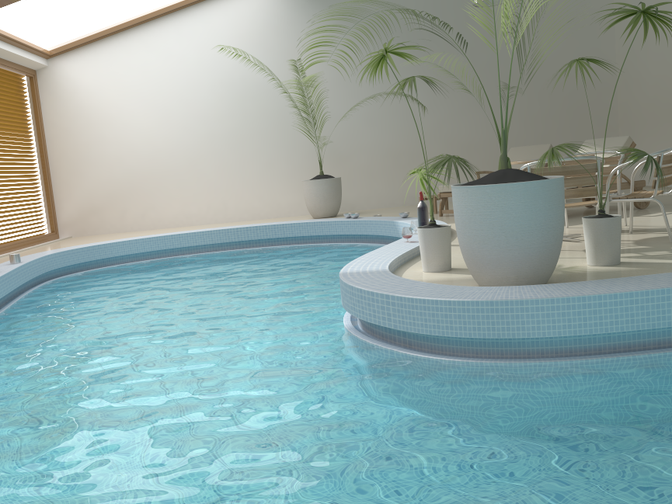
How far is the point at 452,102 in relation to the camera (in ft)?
40.4

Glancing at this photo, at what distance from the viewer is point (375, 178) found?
1244cm

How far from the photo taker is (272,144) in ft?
40.4

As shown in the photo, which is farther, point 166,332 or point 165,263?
point 165,263

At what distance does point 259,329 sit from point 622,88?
9.80 m

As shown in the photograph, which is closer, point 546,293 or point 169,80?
point 546,293

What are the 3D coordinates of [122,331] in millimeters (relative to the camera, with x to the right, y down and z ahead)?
(-1616, 605, 5160)

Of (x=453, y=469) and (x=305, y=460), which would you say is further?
(x=305, y=460)

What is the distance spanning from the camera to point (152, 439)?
293 centimetres

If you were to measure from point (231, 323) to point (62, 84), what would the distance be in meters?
8.79

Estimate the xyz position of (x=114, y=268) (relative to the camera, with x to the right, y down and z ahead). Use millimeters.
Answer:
(-3008, 221, 9263)

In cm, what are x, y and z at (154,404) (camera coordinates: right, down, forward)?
(-90, 76, 340)

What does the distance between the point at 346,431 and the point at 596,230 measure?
2614mm

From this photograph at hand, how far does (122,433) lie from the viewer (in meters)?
3.03

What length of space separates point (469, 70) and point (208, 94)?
183 inches

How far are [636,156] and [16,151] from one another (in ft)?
33.6

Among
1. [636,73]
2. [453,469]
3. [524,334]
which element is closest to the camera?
[453,469]

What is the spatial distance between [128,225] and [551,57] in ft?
26.6

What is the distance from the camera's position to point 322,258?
8.29 m

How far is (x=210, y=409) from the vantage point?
10.7ft

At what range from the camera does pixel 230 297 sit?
20.4 ft

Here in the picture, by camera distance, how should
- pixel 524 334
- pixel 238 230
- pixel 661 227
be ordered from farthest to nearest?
1. pixel 238 230
2. pixel 661 227
3. pixel 524 334

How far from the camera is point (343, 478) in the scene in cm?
242
